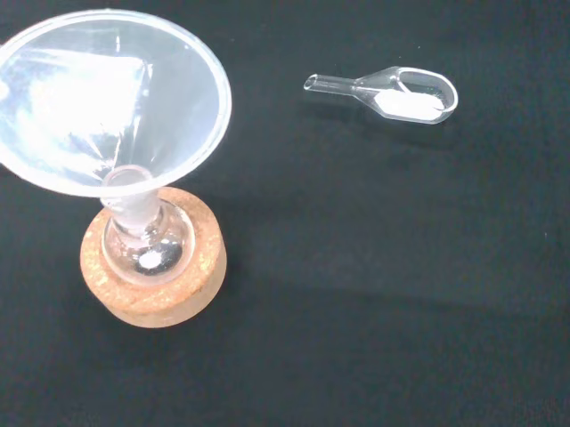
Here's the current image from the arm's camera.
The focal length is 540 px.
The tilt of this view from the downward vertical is 29 degrees.
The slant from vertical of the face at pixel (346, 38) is 90 degrees.
